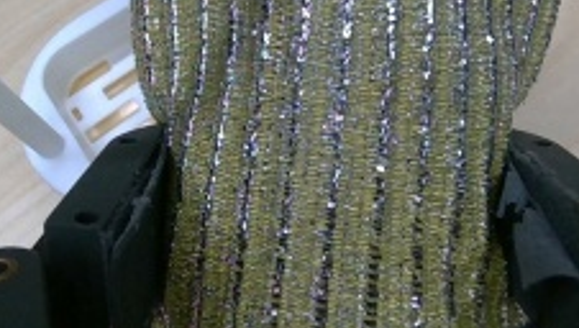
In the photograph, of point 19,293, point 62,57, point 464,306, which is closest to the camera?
point 19,293

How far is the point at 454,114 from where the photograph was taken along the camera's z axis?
0.261 ft

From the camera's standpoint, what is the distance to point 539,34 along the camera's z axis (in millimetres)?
85

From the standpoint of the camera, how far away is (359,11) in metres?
0.077

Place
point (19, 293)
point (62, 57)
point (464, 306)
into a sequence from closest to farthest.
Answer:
point (19, 293)
point (464, 306)
point (62, 57)

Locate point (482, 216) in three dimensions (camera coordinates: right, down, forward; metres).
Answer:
(0.029, 0.008, 0.083)

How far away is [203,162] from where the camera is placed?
0.085m

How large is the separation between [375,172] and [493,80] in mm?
22

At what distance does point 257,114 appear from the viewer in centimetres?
8.2

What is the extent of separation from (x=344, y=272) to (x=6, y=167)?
5.52 inches

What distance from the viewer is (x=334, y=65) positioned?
78 mm

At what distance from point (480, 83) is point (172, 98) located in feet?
0.151

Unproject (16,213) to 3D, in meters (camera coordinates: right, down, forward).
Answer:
(-0.085, 0.016, 0.173)

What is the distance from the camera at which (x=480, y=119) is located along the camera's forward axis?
8.0 centimetres

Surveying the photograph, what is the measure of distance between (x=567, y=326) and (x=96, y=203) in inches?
2.47

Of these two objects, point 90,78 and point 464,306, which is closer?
point 464,306

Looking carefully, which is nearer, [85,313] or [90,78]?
[85,313]

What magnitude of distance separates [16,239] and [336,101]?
0.434ft

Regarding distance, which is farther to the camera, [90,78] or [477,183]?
[90,78]

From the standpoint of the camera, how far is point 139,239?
2.99 inches

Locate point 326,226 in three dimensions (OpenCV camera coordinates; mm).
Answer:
(5, 9, 81)

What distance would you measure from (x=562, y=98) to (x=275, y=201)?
0.127 meters

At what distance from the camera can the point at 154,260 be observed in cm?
8.5
